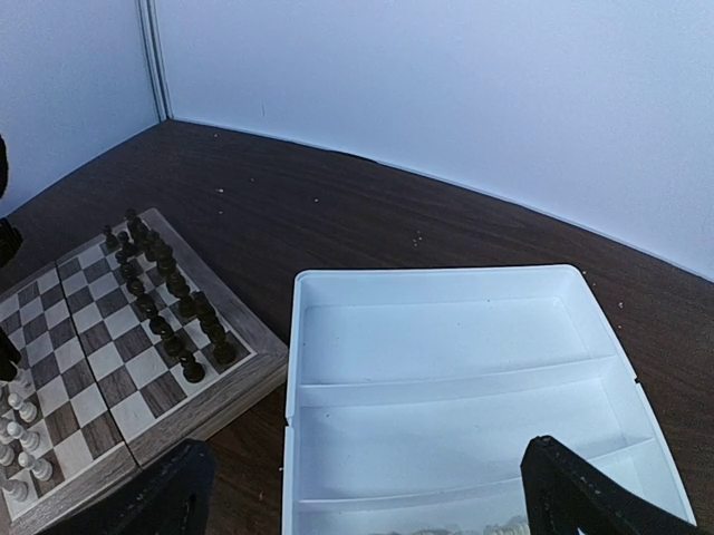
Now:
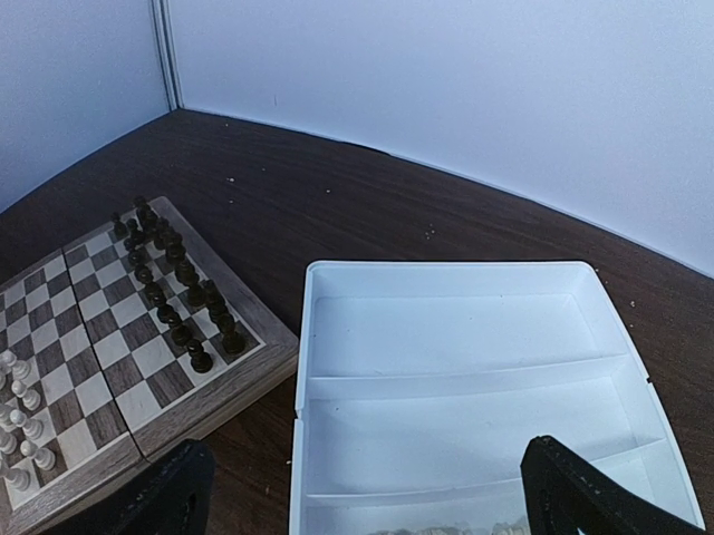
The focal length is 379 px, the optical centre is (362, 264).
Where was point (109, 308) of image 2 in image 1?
[103, 320]
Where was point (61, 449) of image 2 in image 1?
[58, 460]
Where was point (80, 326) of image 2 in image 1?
[74, 338]
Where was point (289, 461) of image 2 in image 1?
[281, 468]
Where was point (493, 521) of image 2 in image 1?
[484, 522]
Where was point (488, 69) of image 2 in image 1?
[472, 76]
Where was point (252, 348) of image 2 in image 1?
[243, 357]
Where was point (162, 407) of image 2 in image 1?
[156, 417]
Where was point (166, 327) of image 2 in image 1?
[158, 338]
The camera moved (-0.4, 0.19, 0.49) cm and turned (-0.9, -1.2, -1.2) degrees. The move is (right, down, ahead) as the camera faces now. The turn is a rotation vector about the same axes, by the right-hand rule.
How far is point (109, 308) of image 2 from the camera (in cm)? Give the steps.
In image 1: (103, 320)
Lens distortion: too large to triangulate
Depth by eye ≈ 28.4 cm
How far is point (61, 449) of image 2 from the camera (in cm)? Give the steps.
In image 1: (58, 460)
Lens distortion: too large to triangulate
Depth by eye ≈ 18.7 cm
